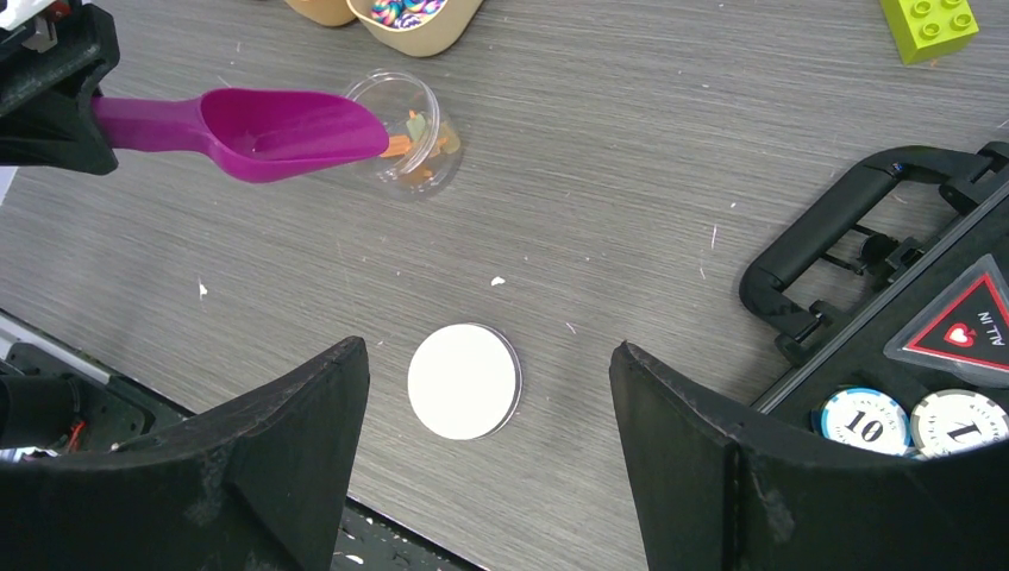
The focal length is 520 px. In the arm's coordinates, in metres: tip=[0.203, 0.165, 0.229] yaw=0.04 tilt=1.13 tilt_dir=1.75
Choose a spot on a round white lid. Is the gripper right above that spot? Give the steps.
Round white lid: at (464, 377)
Where the gripper would land: (586, 389)
Gap right in the image ≈ -0.085 m
Gap up in the image ≈ 0.009 m
Image right, in the arm's axes = (cos(yaw), sin(yaw)) = (cos(0.04), sin(0.04)) = (0.999, 0.040)
Image up, in the arm's axes = (-sin(yaw), cos(yaw)) = (-0.040, 0.999)
Move = gap right × image right + gap up × image up = -0.085 × (0.999, 0.040) + 0.009 × (-0.040, 0.999) = (-0.085, 0.006) m
New position = tip + move = (0.203, 0.165) + (-0.085, 0.006) = (0.118, 0.171) m
Distance to move = √((-0.085)² + 0.006²) = 0.085 m
Lined up (within 0.02 m)? 0.085 ≥ 0.02, so no
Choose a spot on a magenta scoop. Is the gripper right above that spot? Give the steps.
Magenta scoop: at (275, 136)
Where the gripper would land: (586, 389)
Gap right in the image ≈ -0.181 m
Gap up in the image ≈ 0.161 m
Image right, in the arm's axes = (cos(yaw), sin(yaw)) = (cos(0.04), sin(0.04)) = (0.999, 0.040)
Image up, in the arm's axes = (-sin(yaw), cos(yaw)) = (-0.040, 0.999)
Move = gap right × image right + gap up × image up = -0.181 × (0.999, 0.040) + 0.161 × (-0.040, 0.999) = (-0.187, 0.154) m
New position = tip + move = (0.203, 0.165) + (-0.187, 0.154) = (0.016, 0.319) m
Distance to move = √((-0.187)² + 0.154²) = 0.242 m
Lined up (within 0.02 m)? 0.242 ≥ 0.02, so no
